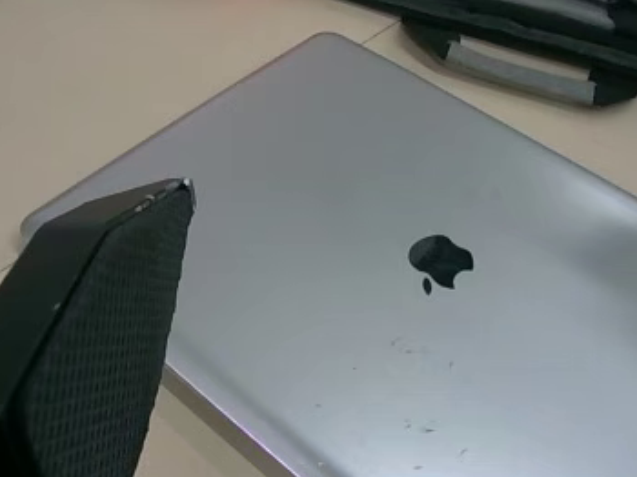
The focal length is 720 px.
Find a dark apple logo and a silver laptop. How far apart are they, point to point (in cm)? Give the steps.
Dark apple logo: pixel (437, 255), depth: about 33.8 cm
Silver laptop: pixel (437, 315), depth: about 31.5 cm
Offset in the image plane: about 2.3 cm
Depth offset = 33.8 - 31.5 = 2.3 cm
Straight-line distance = sqrt(offset in the image plane^2 + depth offset^2) = sqrt(2.3^2 + 2.3^2) = 3.3 cm
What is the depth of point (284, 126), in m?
0.395
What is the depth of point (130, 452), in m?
0.077
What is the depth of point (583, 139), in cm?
42.4
